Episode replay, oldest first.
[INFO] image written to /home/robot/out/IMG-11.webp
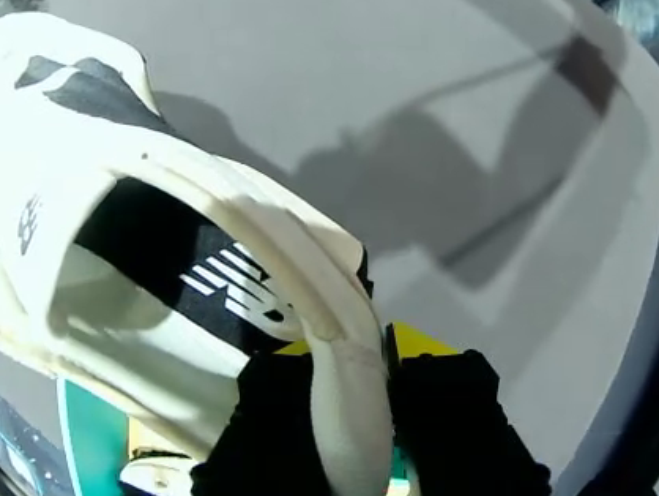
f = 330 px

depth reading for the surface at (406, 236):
31.6 centimeters.
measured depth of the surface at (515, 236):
32.0 centimeters.
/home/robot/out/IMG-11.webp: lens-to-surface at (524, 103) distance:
30.6 centimeters.
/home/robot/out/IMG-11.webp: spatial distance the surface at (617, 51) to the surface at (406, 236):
45.9 centimeters.
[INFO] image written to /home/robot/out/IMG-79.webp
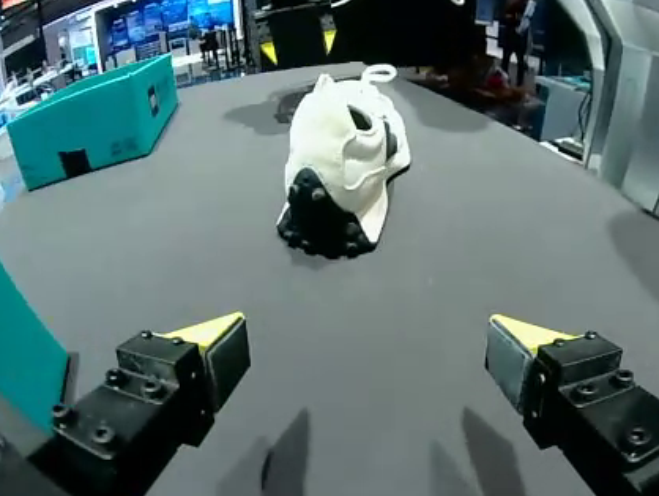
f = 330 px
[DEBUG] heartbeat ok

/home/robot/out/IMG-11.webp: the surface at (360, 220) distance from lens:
31.3 centimeters.
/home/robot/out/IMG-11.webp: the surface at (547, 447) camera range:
35.5 centimeters.
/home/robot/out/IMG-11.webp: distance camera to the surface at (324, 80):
30.0 centimeters.
